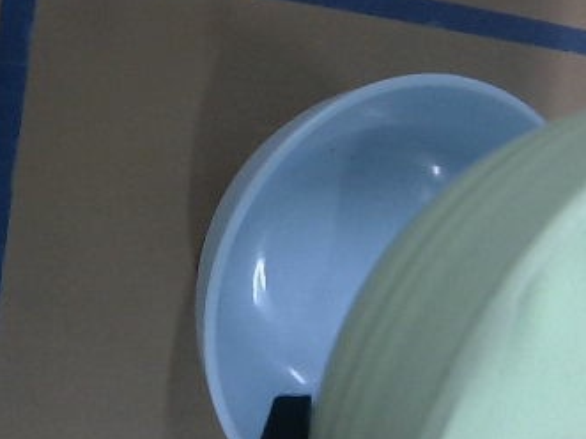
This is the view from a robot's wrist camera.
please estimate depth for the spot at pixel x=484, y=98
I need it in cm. 24.3 centimeters.
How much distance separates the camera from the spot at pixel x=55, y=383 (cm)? 26.0 centimeters.
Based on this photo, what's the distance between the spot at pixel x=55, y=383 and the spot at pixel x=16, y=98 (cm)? 9.0 centimeters.
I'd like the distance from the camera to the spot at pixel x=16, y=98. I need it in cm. 23.7 centimeters.
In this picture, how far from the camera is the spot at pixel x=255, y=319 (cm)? 27.1 centimeters.
